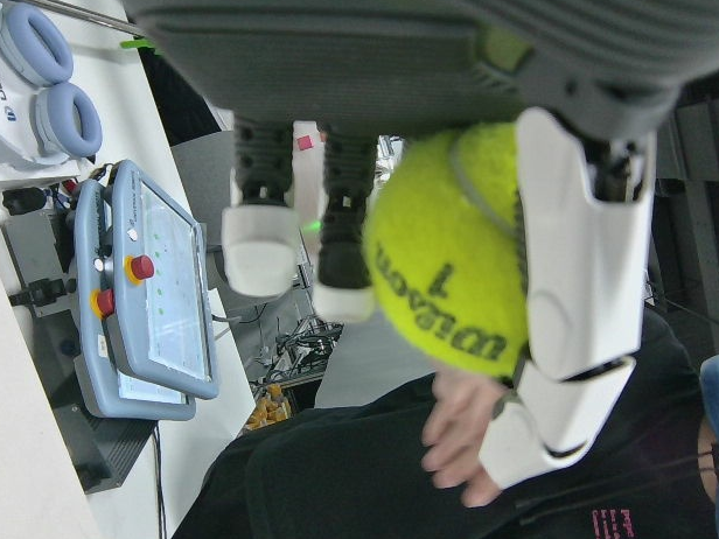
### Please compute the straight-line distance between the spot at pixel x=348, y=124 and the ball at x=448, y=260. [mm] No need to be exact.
34

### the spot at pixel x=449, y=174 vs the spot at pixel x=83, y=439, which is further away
spot at pixel x=83, y=439

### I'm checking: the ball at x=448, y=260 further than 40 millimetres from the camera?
Yes

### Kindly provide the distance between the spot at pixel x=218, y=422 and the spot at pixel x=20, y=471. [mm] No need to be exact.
580

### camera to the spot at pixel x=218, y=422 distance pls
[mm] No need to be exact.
1037

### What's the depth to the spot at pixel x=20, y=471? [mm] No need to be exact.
471

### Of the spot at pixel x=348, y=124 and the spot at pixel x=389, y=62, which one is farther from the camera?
spot at pixel x=348, y=124

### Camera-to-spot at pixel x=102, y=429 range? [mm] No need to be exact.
610

